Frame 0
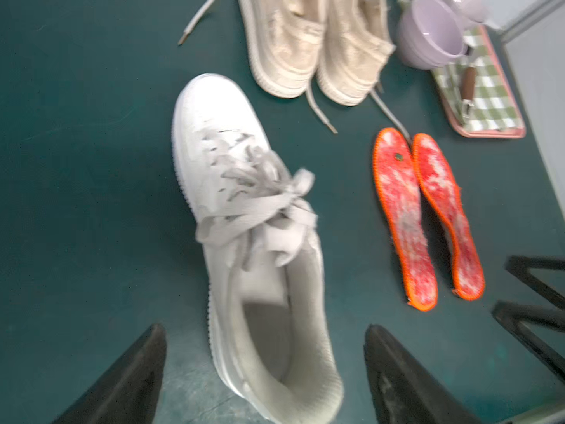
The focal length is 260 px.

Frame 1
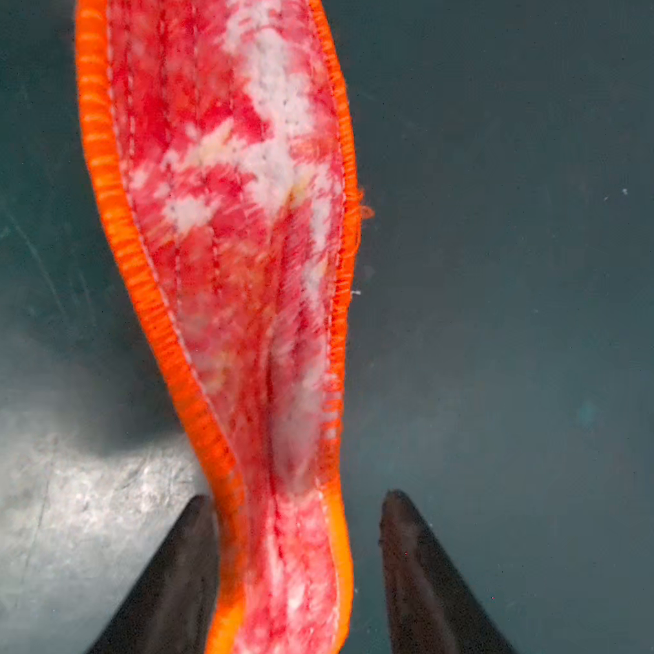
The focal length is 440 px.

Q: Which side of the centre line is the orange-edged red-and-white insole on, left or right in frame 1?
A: left
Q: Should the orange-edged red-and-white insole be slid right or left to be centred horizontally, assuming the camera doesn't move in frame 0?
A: left
